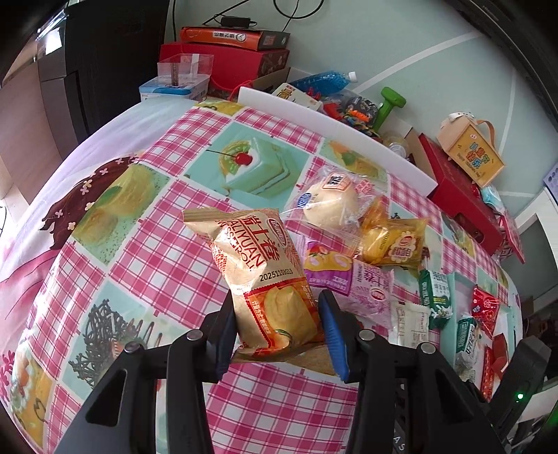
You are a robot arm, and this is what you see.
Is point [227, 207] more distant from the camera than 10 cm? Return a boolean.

true

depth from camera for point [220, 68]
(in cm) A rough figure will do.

around 37 cm

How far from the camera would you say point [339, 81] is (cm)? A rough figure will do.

around 42 cm

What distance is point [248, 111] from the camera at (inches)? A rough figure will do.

around 11 in

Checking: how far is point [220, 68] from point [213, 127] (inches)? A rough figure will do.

around 11 in

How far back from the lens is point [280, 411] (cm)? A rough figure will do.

around 13 cm

